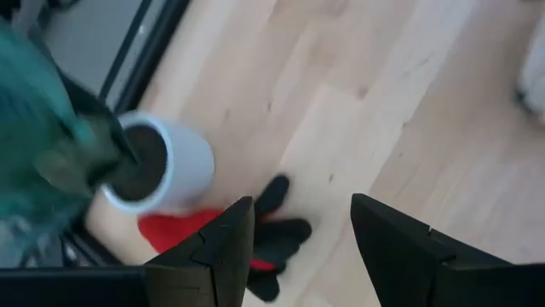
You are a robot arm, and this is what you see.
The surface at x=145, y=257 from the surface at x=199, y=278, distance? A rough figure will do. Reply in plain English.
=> Looks like 34 centimeters.
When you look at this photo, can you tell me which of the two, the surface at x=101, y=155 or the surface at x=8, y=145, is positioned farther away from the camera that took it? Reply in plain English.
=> My answer is the surface at x=101, y=155.
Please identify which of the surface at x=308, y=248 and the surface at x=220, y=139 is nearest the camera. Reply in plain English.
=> The surface at x=308, y=248, it seems.
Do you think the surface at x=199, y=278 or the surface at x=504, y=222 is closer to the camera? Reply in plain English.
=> The surface at x=199, y=278 sits closer.
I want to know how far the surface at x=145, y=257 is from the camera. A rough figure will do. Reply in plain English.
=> It's about 34 centimeters away.
